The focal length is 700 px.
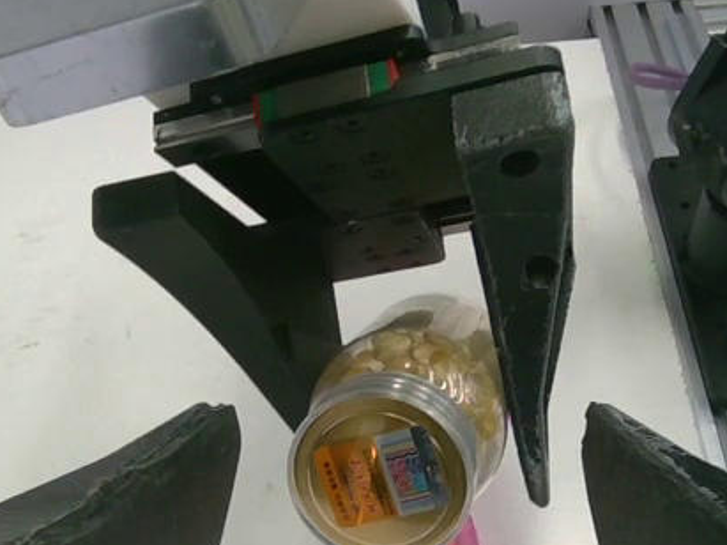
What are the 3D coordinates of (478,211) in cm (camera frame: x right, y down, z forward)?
(2.4, -1.2, 14.5)

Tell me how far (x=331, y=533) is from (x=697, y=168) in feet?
0.954

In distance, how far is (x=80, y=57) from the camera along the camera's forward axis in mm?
95

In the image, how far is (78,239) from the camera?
0.529 metres

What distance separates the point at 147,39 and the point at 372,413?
81 mm

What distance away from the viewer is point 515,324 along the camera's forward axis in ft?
0.538

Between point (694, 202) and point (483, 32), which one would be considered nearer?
point (483, 32)

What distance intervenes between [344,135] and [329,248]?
63 millimetres

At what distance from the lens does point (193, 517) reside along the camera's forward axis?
0.396 ft

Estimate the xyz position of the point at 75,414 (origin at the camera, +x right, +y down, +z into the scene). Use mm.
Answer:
(-176, 88, 428)

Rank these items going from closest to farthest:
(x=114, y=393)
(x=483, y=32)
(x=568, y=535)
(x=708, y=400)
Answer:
1. (x=483, y=32)
2. (x=568, y=535)
3. (x=708, y=400)
4. (x=114, y=393)

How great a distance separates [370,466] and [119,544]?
6.0cm

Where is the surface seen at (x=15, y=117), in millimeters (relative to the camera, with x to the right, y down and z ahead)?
(-48, -21, 100)

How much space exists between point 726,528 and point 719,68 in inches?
12.26

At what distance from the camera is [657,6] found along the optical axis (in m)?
0.618

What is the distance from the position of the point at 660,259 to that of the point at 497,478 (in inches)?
7.31

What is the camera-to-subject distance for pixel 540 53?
129 millimetres

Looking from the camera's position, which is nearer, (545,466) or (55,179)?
(545,466)

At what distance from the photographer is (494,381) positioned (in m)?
0.173

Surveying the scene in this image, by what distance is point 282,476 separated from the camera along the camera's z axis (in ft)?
1.246

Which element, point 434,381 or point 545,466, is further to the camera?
point 545,466

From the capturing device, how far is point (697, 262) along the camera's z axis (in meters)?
0.403

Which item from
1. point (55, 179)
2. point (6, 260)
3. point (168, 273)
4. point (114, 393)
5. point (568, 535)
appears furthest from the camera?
point (55, 179)
